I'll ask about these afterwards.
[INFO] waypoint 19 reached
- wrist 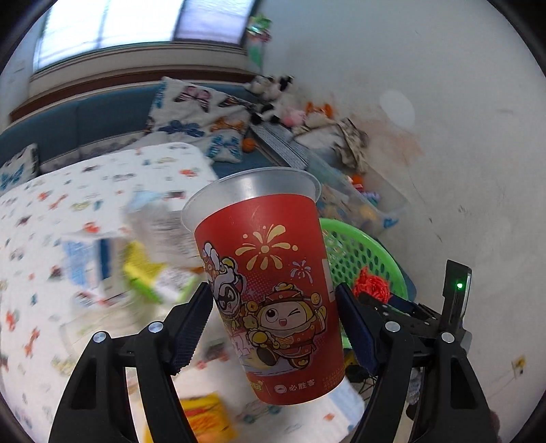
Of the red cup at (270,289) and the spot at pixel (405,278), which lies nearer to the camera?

Should be the red cup at (270,289).

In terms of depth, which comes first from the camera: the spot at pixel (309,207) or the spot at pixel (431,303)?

Pretty sure it's the spot at pixel (309,207).

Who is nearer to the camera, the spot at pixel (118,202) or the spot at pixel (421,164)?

The spot at pixel (118,202), I think.

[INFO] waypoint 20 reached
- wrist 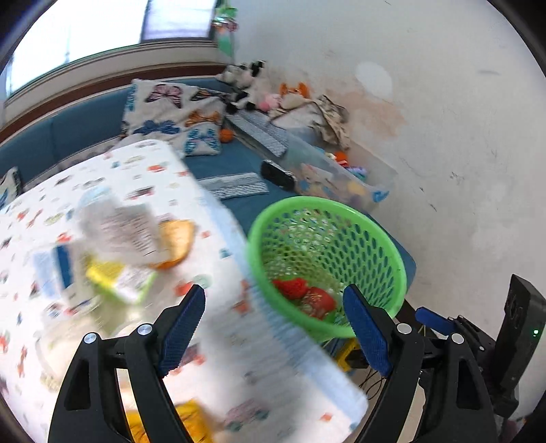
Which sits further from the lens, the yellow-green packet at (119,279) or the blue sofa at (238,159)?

That's the blue sofa.

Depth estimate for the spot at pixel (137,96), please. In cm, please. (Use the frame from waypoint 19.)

It's roughly 78.6cm from the lens.

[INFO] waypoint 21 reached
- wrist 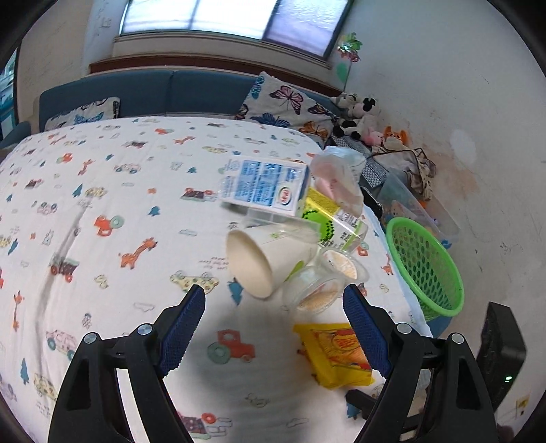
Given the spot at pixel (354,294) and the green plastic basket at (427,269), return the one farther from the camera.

That would be the green plastic basket at (427,269).

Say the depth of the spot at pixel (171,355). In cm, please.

About 6.7cm.

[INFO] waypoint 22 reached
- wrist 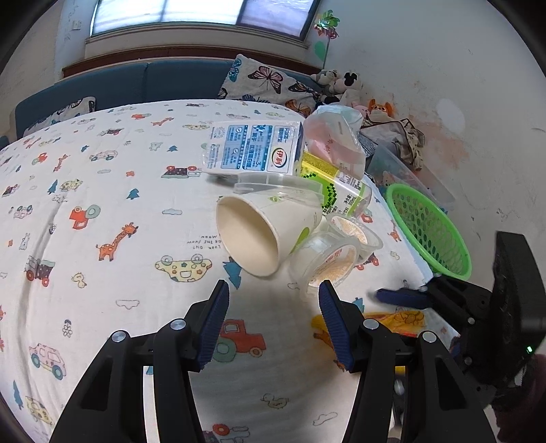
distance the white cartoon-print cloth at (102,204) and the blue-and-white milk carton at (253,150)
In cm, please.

roughly 18.5cm

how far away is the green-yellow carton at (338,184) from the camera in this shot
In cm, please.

22.9cm or so.

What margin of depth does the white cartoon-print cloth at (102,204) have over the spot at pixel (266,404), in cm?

Estimated 6.5cm.

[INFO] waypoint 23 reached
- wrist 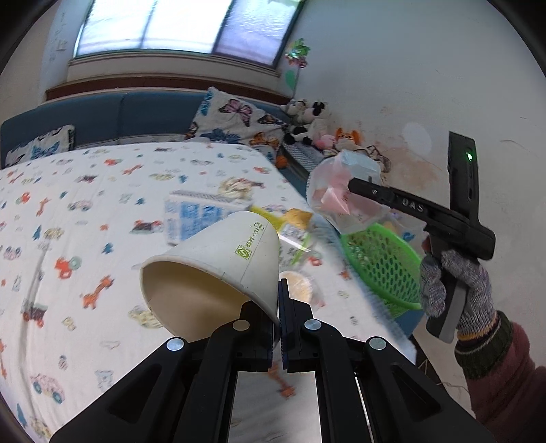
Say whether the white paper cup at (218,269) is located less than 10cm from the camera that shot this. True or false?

true

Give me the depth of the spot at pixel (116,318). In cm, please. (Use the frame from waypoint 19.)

I'd estimate 15.2cm.

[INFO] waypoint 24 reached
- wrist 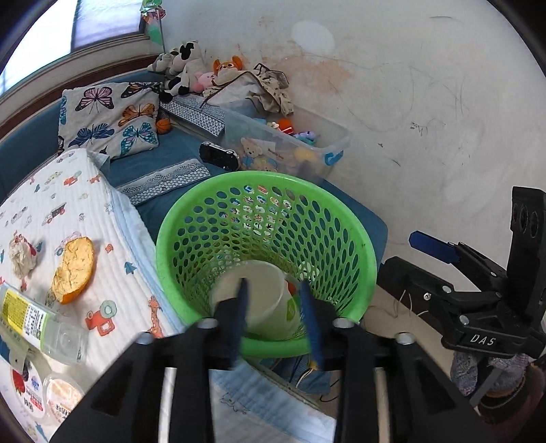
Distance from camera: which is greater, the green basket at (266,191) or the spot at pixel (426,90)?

The spot at pixel (426,90) is deeper.

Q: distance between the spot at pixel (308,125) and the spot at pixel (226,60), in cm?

~60.2cm

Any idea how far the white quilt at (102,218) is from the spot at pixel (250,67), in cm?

Roughly 96.7cm in a straight line.

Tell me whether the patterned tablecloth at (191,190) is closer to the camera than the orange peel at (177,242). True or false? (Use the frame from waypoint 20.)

false

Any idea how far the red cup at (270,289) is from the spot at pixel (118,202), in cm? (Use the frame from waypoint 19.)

37.1cm or so.

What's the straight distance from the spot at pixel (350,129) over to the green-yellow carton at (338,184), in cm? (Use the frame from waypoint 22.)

Straight line: 6.6cm.

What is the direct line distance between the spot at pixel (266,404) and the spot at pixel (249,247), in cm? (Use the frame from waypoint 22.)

I get 14.4cm.

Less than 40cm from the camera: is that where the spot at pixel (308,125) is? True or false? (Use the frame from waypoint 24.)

false

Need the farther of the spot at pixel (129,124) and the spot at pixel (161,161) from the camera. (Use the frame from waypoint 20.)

My answer is the spot at pixel (129,124).

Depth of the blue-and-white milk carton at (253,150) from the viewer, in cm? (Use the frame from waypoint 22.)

It's about 20.7cm away.

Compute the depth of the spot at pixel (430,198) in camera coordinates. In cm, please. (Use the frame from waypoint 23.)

About 82.4cm from the camera.

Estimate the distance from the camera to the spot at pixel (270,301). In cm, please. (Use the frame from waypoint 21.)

Estimated at 22.0cm.

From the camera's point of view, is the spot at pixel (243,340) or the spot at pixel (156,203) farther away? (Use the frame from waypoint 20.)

The spot at pixel (156,203) is farther.

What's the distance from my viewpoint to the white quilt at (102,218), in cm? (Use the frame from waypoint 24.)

It's roughly 21.4cm from the lens.

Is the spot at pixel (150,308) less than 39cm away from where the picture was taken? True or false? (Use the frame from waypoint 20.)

true

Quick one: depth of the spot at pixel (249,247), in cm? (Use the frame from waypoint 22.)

It's about 20.4cm away.

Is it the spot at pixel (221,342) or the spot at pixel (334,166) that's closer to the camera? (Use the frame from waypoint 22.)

Looks like the spot at pixel (221,342).

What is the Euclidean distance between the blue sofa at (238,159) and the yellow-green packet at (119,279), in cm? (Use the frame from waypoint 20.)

Roughly 95.7cm.

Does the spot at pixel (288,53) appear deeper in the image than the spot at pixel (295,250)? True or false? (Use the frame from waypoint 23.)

true

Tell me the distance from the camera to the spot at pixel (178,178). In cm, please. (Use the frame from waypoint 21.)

30.5cm.

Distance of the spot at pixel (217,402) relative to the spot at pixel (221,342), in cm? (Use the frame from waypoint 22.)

Close to 5.0cm.

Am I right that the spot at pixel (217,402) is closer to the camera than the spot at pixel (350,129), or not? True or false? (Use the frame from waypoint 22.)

true

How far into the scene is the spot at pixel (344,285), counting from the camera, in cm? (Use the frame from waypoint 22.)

Estimated at 20.6cm.

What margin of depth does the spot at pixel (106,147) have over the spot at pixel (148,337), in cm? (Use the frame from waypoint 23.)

21.7cm.

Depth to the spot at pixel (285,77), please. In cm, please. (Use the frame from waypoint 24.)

That's 69.8cm.

